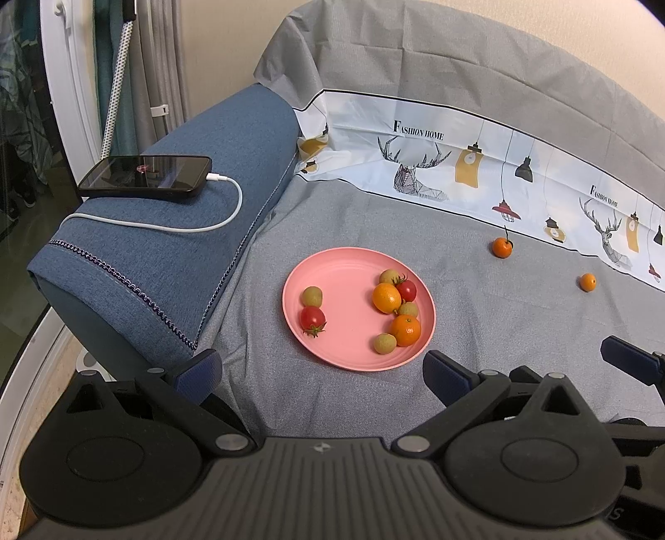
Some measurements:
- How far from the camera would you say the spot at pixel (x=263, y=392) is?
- I'd estimate 31.2 centimetres.
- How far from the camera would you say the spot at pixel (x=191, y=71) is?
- I'd estimate 80.7 centimetres.
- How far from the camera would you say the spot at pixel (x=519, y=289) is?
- I'd estimate 46.0 centimetres.
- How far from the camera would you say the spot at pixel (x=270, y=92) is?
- I'd estimate 59.3 centimetres.
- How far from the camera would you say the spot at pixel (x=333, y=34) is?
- I'd estimate 54.2 centimetres.
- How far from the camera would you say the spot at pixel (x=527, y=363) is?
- I'd estimate 35.9 centimetres.
